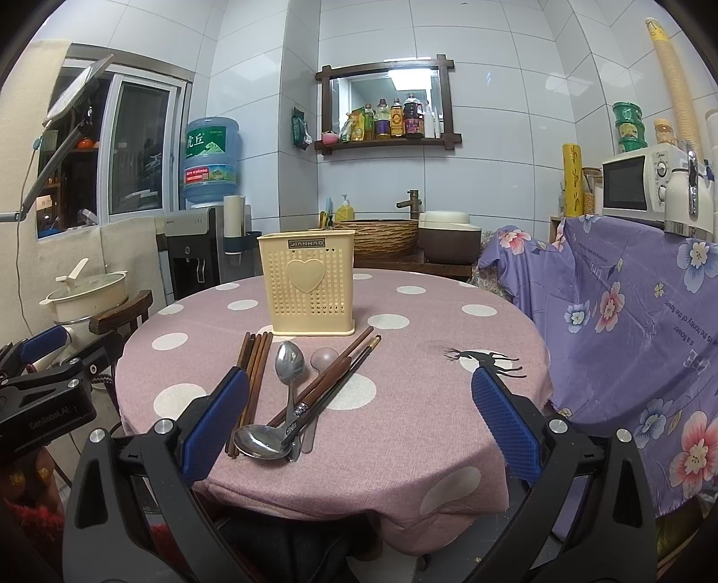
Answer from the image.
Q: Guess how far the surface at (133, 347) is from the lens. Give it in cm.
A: 34.6 cm
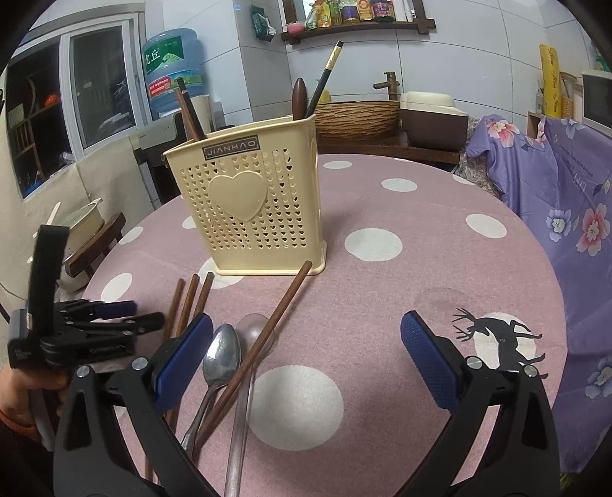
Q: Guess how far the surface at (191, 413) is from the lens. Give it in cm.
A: 13.2 cm
